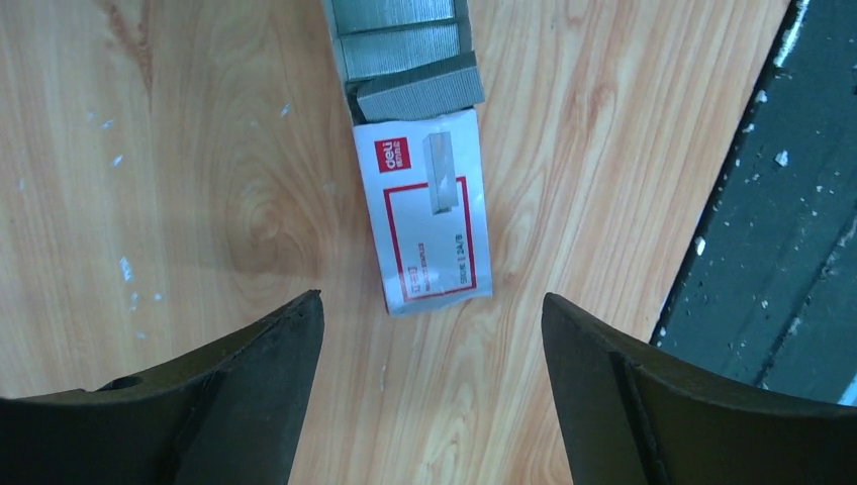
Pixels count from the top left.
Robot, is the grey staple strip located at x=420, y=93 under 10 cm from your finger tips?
yes
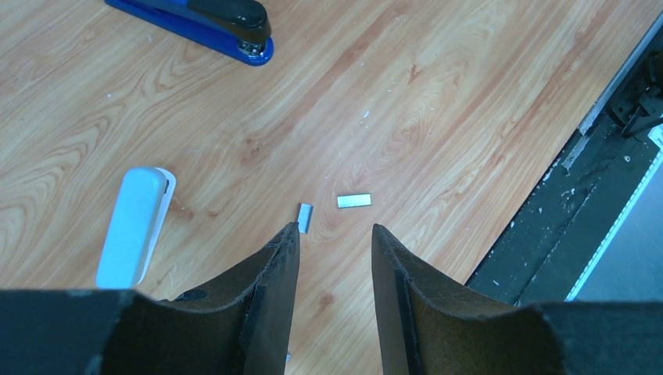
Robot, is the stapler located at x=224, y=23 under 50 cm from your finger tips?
yes
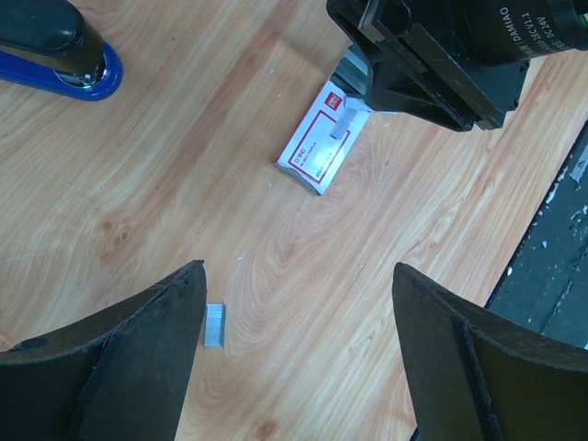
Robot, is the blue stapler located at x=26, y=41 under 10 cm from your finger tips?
no
